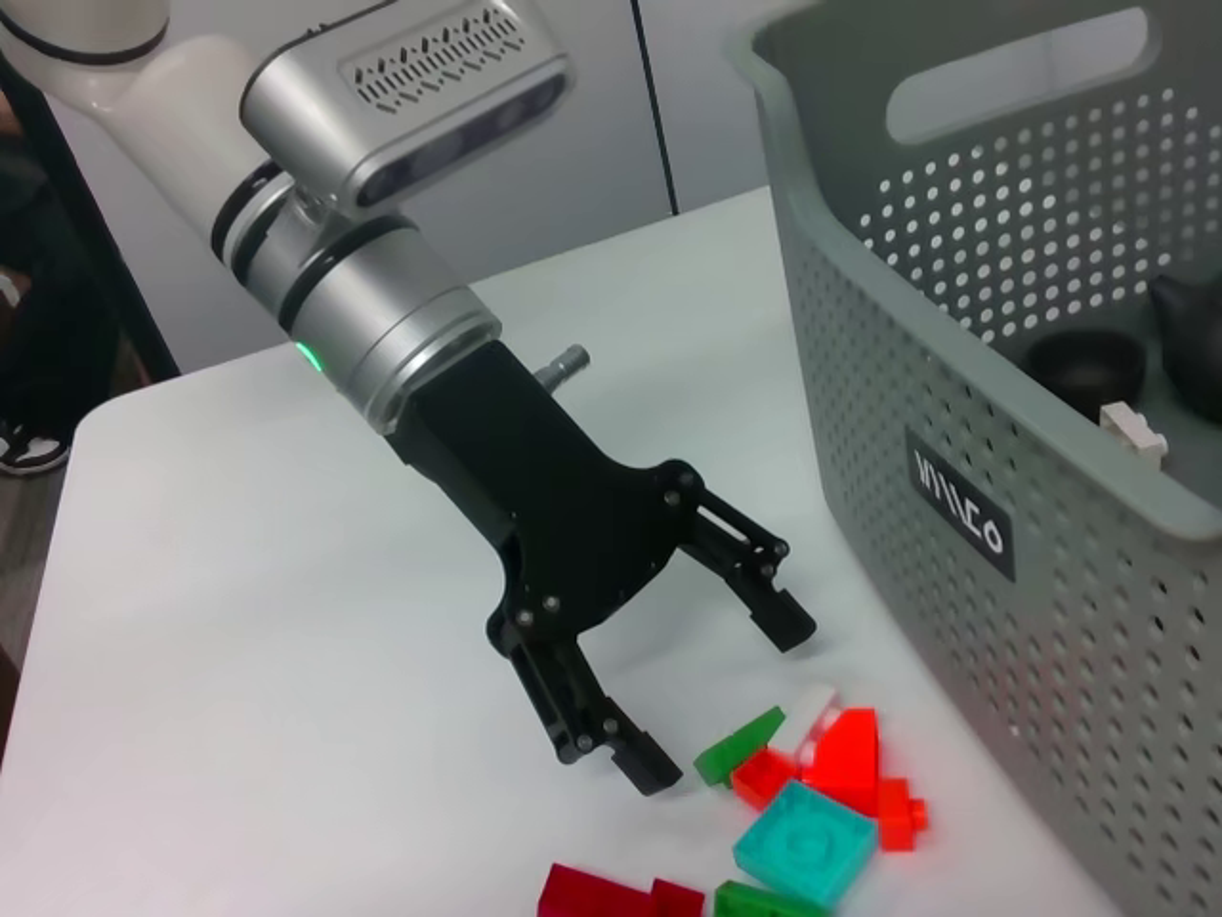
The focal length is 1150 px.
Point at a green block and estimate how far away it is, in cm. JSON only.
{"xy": [722, 759], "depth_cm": 37.9}
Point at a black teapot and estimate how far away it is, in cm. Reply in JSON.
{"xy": [1190, 310], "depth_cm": 46.5}
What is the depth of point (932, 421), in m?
0.31
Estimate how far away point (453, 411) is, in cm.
34.4
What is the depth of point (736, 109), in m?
0.86
